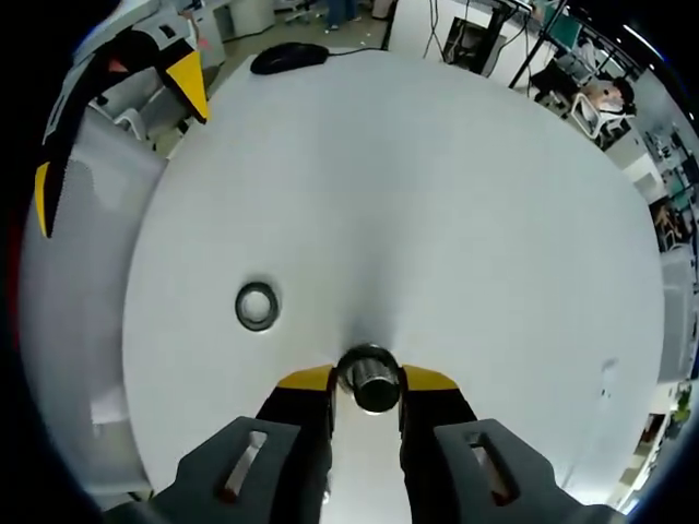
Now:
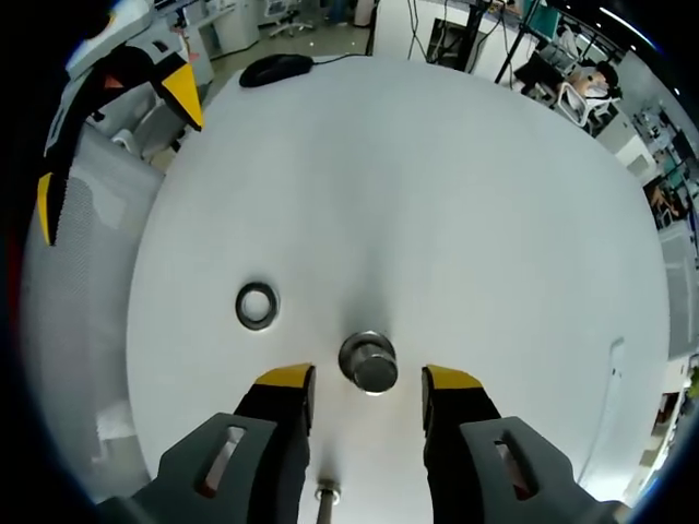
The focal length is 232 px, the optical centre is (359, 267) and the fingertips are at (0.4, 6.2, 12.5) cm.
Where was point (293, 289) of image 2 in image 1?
[294, 292]
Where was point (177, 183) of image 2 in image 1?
[180, 173]
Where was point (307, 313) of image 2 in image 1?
[307, 319]
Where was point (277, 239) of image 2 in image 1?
[280, 240]
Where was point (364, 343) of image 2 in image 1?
[365, 356]
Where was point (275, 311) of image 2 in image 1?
[276, 313]
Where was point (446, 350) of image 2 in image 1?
[435, 357]
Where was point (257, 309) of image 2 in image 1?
[257, 310]
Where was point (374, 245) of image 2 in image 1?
[378, 252]
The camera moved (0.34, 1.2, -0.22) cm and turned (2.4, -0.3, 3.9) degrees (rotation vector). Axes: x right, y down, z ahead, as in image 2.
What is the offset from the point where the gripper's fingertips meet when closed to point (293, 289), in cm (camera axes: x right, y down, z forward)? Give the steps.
Match in image 1: (294, 292)
Lens distortion: small
With the camera's turn undone = (294, 292) rotated by (-2.4, 0.3, -3.9) degrees = (297, 306)
Shift in y = 306 - 289 = 17 px
Pixels from centre = 306 - 267 = 39 px
Depth = (focal length × move down - pixels from centre × move ahead) / shift = (232 × 1.2 - 39 × (-0.22)) / 17 = (278.4 - (-8.58)) / 17 = 286.98 / 17 = 16.9 cm
Right of the camera ≈ -5.0 cm
Down from the camera ≈ 1.7 cm
Offset = (right, down, depth) - fingertips = (-5.0, 1.7, 16.9) - (0.4, 6.2, 12.5) = (-5.4, -4.5, 4.4) cm
Between the fingers? no
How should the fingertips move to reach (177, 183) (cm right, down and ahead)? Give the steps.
Match in image 1: (180, 173)
Lens distortion: significant, but it mostly cancels in the depth
With the camera's turn undone = (180, 173) rotated by (-2.4, 0.3, -3.9) degrees = (179, 197)
Shift in y = 197 - 183 = 14 px
Pixels from centre = 197 - 267 = -70 px
Depth = (focal length × move down - pixels from centre × move ahead) / shift = (232 × 1.2 - (-70) × (-0.22)) / 14 = (278.4 - 15.4) / 14 = 263 / 14 = 18.8 cm
Right of the camera ≈ -20.5 cm
Down from the camera ≈ -9.3 cm
Offset = (right, down, depth) - fingertips = (-20.5, -9.3, 18.8) - (0.4, 6.2, 12.5) = (-20.9, -15.5, 6.3) cm
Between the fingers? no
